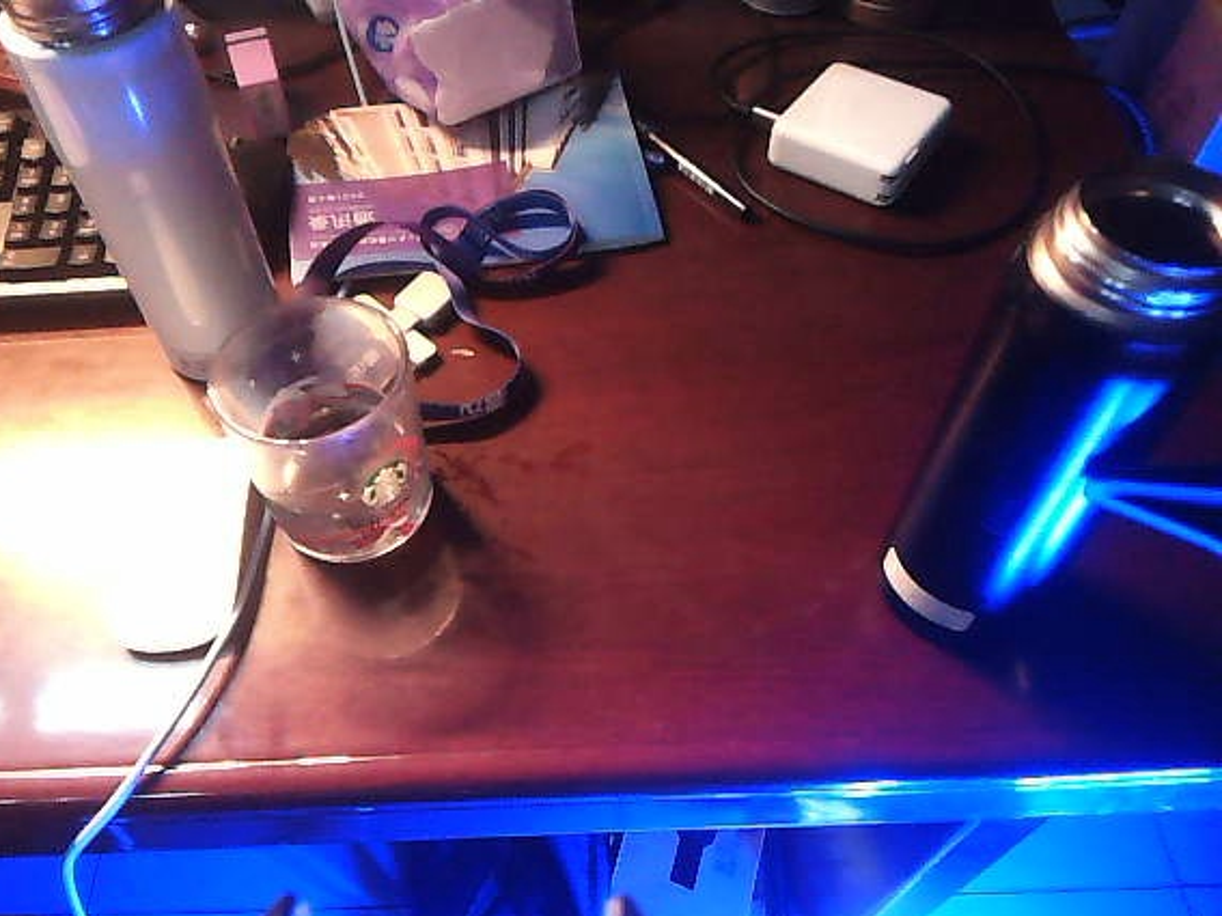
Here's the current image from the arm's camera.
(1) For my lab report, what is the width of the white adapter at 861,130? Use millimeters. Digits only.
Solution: 82
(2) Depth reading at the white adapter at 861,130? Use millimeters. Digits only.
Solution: 561
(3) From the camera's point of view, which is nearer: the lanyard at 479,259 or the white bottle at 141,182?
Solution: white bottle
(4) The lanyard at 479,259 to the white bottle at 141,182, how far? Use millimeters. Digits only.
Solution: 187
